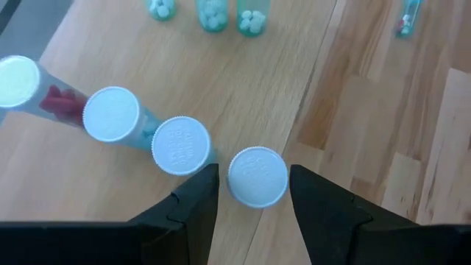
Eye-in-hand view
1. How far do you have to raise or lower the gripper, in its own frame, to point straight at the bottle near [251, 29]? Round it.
Move 7 centimeters up.
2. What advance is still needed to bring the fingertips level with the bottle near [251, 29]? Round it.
Roughly 9 centimeters.
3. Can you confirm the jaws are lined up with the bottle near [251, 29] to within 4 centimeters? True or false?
False.
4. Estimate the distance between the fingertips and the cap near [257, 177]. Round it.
Roughly 1 centimeter.
